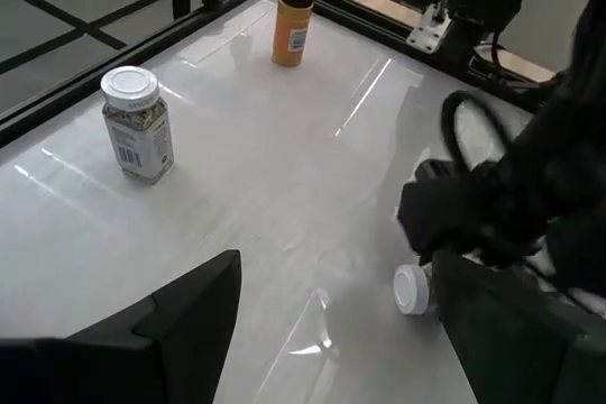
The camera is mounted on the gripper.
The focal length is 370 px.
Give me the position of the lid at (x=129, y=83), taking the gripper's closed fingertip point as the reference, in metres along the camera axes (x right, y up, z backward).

[-0.160, 0.122, -0.194]

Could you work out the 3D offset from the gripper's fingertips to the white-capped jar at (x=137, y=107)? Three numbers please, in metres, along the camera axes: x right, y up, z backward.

[-0.152, 0.101, -0.193]

